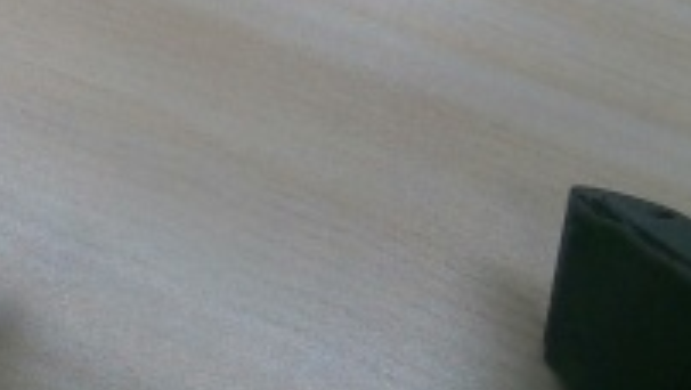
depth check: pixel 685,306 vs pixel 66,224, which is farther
pixel 66,224

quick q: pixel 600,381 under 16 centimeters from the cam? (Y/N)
Y

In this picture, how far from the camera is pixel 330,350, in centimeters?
10.5

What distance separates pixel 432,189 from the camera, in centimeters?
12.1

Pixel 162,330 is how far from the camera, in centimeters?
10.1

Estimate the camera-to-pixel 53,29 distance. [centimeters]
12.1

